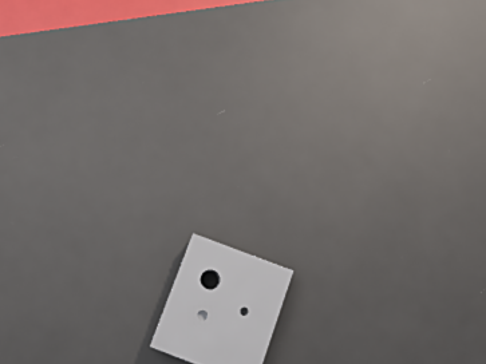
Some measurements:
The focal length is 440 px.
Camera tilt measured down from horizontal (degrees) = 73
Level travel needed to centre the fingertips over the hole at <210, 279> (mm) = 61
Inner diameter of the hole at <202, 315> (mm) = 10
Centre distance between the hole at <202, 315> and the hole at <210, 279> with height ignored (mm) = 35
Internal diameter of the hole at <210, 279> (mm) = 20
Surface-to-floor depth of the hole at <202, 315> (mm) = 5
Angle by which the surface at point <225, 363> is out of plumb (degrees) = 90
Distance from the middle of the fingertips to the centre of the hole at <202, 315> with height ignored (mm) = 29
